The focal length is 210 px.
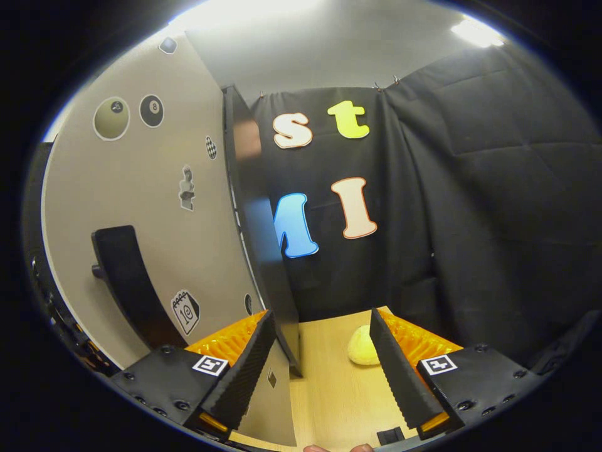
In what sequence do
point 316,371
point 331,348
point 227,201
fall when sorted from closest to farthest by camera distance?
point 227,201, point 316,371, point 331,348

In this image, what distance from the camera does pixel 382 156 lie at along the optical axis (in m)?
0.30

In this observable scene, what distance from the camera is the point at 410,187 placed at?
274 mm

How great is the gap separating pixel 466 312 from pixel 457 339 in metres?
0.06

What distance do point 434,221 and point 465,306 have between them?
0.15 metres

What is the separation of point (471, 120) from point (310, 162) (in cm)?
25.6

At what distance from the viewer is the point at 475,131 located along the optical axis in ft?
0.51

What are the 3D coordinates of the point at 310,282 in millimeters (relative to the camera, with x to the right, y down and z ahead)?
(14, 102, 308)

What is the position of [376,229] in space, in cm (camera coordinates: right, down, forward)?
(11.9, 0.6, 30.1)

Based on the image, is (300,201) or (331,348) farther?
(300,201)

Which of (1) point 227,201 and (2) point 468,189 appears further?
(2) point 468,189

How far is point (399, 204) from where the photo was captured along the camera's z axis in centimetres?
28.7

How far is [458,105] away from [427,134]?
0.08 meters

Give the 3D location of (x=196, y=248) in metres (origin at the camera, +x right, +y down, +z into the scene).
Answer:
(-0.055, 0.013, 0.095)

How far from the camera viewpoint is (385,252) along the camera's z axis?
11.86 inches

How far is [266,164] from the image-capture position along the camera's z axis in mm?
299

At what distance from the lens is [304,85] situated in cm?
30.5

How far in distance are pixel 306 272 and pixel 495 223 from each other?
0.28 meters

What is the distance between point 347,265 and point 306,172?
0.18 meters

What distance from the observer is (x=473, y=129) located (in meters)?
0.16

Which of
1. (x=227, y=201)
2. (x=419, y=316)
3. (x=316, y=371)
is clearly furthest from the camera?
(x=419, y=316)

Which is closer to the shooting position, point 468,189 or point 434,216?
point 468,189

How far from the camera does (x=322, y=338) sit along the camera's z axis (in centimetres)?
23.4
